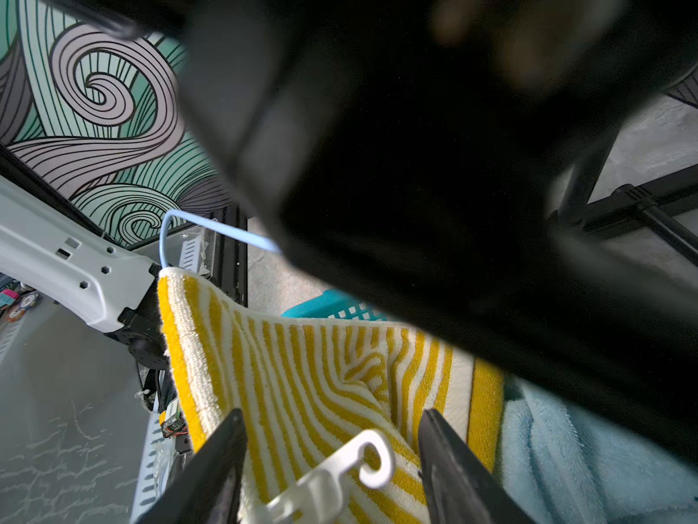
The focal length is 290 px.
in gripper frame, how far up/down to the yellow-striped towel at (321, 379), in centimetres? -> Down 5.6 centimetres.
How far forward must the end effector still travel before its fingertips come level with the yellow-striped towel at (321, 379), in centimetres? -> Approx. 7.0 centimetres.
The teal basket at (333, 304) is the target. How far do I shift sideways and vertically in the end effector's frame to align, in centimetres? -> Right 0.4 centimetres, down 7.2 centimetres.
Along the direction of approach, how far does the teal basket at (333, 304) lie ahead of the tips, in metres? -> Approx. 0.169 metres.
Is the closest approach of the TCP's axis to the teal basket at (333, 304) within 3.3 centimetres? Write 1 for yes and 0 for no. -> 0
